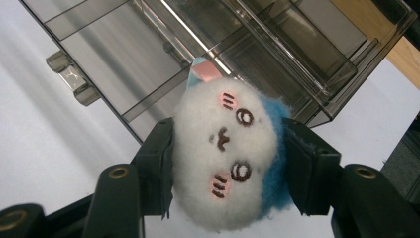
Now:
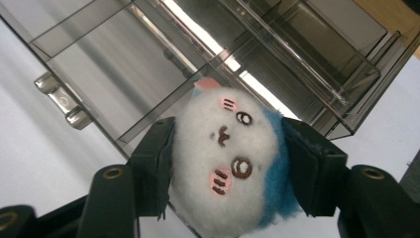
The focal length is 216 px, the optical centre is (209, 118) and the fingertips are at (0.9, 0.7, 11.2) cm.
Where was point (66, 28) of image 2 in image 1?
[70, 17]
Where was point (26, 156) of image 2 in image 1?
[24, 136]
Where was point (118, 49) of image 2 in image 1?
[119, 40]
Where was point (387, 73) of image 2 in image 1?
[363, 71]
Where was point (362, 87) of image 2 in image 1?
[342, 82]
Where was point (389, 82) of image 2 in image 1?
[364, 79]
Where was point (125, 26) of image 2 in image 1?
[126, 19]
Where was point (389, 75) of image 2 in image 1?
[364, 72]
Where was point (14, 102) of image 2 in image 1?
[15, 84]
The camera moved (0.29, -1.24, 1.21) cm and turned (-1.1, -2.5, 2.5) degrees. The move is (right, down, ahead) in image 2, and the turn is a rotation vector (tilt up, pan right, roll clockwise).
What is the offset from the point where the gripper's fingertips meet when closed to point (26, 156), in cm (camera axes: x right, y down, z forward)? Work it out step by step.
Match in image 1: (24, 136)
Lens distortion: small
With the camera's turn undone = (24, 136) rotated by (1.1, 2.5, -2.5) degrees = (41, 139)
Shift in y = 139 − 156 = -17 px
Pixels from centre = 139 − 118 = 21 px
Depth = (focal length × move down − pixels from centre × move ahead) ÷ shift = (216 × (-1.24) − 21 × 1.21) ÷ (-17) = (-267.84 − 25.41) ÷ (-17) = -293.25 ÷ (-17) = 17.2 cm
Right of the camera ≈ -14.8 cm
Down from the camera ≈ 3.0 cm
Offset = (right, down, depth) − fingertips = (-14.8, 3.0, 17.2) − (0.9, 0.7, 11.2) = (-15.7, 2.3, 6.0) cm
Would closing now pinch that exact spot? no
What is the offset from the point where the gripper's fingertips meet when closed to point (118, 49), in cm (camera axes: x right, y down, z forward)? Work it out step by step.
Match in image 1: (119, 40)
Lens distortion: small
With the camera's turn undone = (119, 40) rotated by (1.1, 2.5, -2.5) degrees = (126, 40)
Shift in y = 40 − 49 = -9 px, too small to triangulate
Depth by eye ≈ 20.8 cm
Right of the camera ≈ -8.8 cm
Down from the camera ≈ -6.8 cm
Offset = (right, down, depth) − fingertips = (-8.8, -6.8, 20.8) − (0.9, 0.7, 11.2) = (-9.7, -7.5, 9.6) cm
Would closing now pinch that exact spot? no
